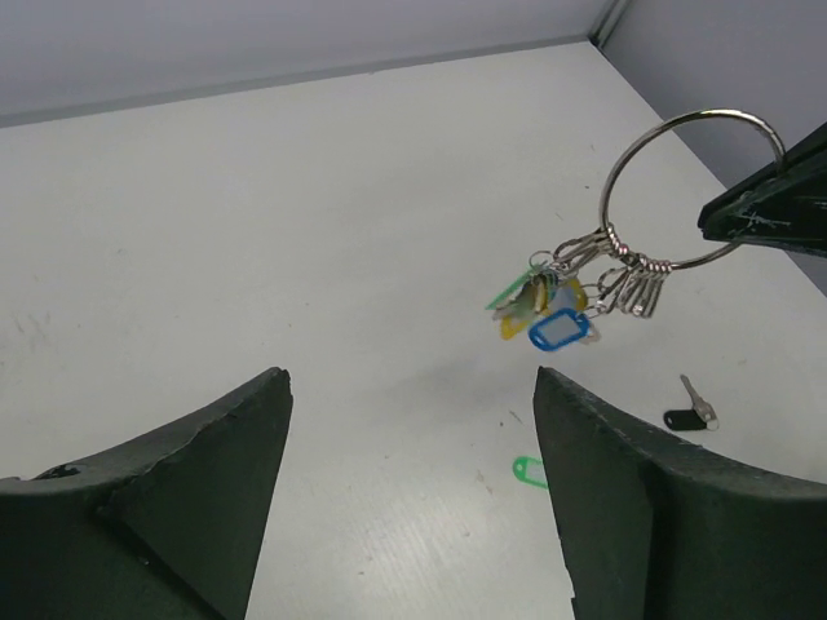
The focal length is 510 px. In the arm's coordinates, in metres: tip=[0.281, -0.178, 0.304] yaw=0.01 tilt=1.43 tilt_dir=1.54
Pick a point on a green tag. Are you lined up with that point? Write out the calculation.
Green tag: pixel (526, 468)
Going straight down, the gripper lands at: (328, 527)
Gap right in the picture ≈ 0.168 m
Gap up in the picture ≈ 0.056 m
Picture right, in the arm's axes = (cos(yaw), sin(yaw)) = (cos(0.01), sin(0.01)) = (1.000, 0.010)
Picture up, in the arm's axes = (-sin(yaw), cos(yaw)) = (-0.010, 1.000)
Move = gap right · picture right + gap up · picture up = 0.168 · (1.000, 0.010) + 0.056 · (-0.010, 1.000) = (0.167, 0.058) m
New position = tip + move = (0.281, -0.178) + (0.167, 0.058) = (0.448, -0.120) m
Distance to move = √(0.167² + 0.058²) = 0.177 m
Lined up (within 0.02 m)? 0.177 ≥ 0.02, so no
